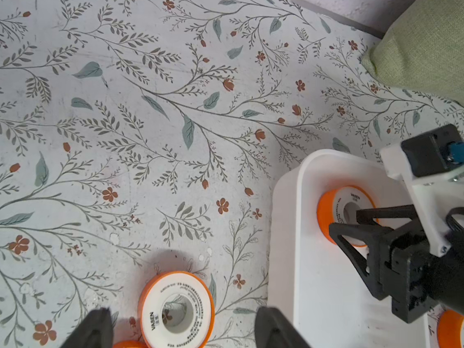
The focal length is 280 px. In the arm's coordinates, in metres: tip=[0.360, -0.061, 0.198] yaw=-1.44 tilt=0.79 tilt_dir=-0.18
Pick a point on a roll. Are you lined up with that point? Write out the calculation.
Roll: pixel (175, 301)
Spot straight below the gripper: (133, 275)
Offset right in the image: about 0.039 m
Offset up in the image: about -0.023 m
Image right, in the arm's axes = (cos(yaw), sin(yaw)) = (cos(-1.44), sin(-1.44)) = (0.130, -0.991)
Image up, in the arm's axes = (-sin(yaw), cos(yaw)) = (0.991, 0.130)
Move = offset right * image right + offset up * image up = 0.039 * (0.130, -0.991) + (-0.023) * (0.991, 0.130) = (-0.018, -0.042) m
New position = tip + move = (0.360, -0.061) + (-0.018, -0.042) = (0.342, -0.103) m
Length of the move = sqrt((-0.018)^2 + (-0.042)^2) = 0.046 m
Lined up (within 0.02 m)? 0.046 >= 0.02, so no
